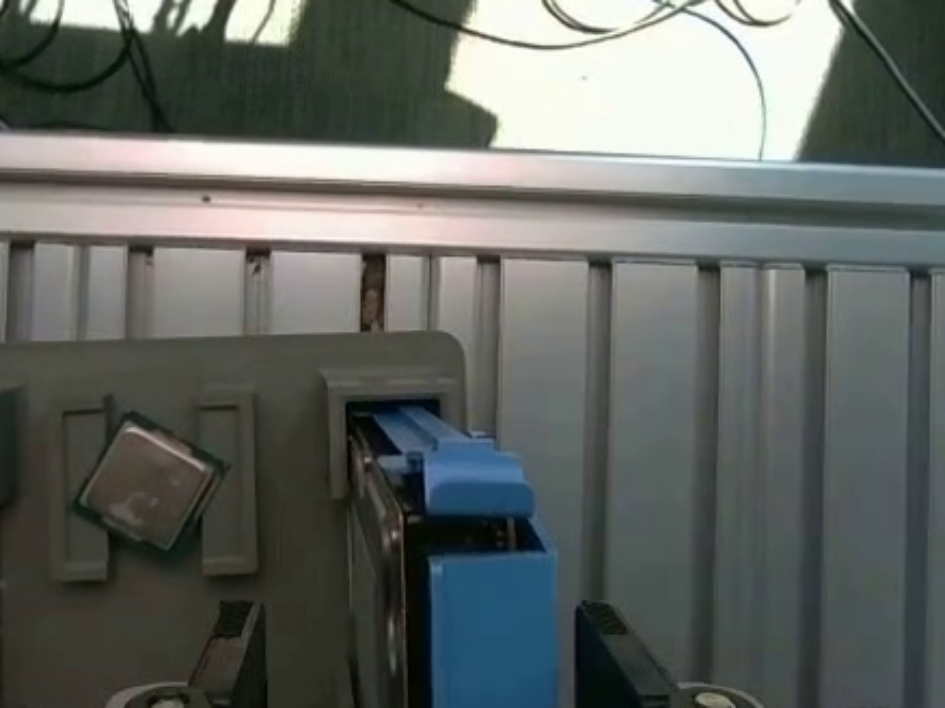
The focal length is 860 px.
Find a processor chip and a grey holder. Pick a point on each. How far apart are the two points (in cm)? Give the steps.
Processor chip: at (143, 480), depth ≈ 26.9 cm
Grey holder: at (313, 365), depth ≈ 28.5 cm
Offset across the image ≈ 6.3 cm
Depth offset = 28.5 − 26.9 = 1.6 cm
Distance = √(offset across the image² + depth offset²) = √(6.3² + 1.6²) = 6.5 cm
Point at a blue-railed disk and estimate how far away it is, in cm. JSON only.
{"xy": [462, 486], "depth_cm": 13.4}
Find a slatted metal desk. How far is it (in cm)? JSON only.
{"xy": [807, 421], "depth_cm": 30.6}
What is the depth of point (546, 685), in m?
0.14
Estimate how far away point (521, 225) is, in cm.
30.1
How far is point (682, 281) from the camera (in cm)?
30.5
